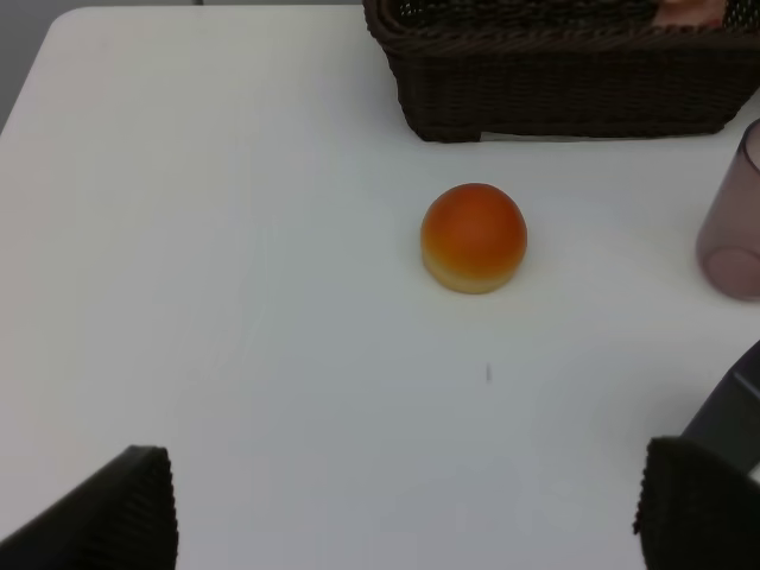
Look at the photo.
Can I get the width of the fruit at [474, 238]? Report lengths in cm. about 6.4cm
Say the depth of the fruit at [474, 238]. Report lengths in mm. about 424mm
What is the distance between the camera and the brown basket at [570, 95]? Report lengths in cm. about 48.3cm
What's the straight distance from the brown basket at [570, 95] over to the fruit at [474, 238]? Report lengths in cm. about 13.5cm
